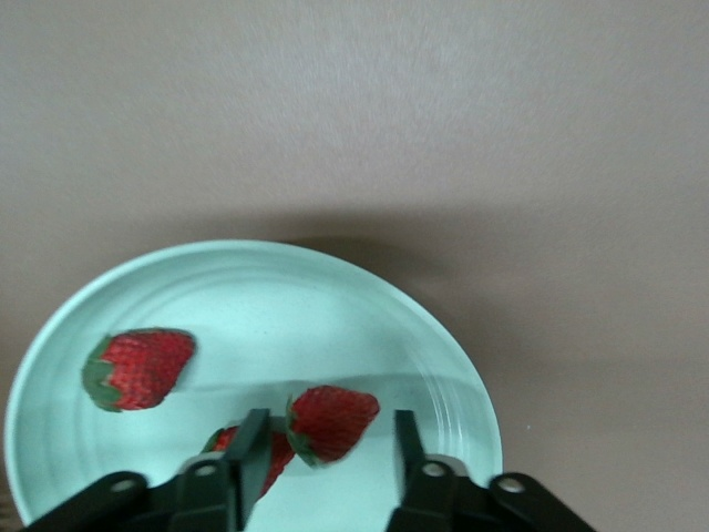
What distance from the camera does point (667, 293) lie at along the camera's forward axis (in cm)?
17.7

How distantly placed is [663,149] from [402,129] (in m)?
0.101

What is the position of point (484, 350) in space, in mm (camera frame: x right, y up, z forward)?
(55, -34, 185)

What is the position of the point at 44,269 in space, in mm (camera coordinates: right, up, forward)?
(-131, 0, 179)

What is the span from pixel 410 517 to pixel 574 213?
133 millimetres

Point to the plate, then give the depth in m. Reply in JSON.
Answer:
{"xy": [332, 299], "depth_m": 0.174}

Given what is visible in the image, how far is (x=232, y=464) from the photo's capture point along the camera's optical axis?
12.1 cm

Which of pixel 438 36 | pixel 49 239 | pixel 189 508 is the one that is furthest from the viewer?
pixel 49 239

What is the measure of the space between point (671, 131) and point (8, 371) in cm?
29.4

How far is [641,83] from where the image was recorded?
15.8 cm

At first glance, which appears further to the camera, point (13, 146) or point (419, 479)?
point (13, 146)

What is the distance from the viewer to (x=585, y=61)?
15.6 centimetres

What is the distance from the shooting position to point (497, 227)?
0.172 m

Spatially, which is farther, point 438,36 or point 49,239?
point 49,239

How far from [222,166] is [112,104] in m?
0.047

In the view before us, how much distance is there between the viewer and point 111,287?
0.157m

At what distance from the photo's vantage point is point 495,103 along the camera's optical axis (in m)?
0.160

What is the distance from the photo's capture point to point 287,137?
0.164 m
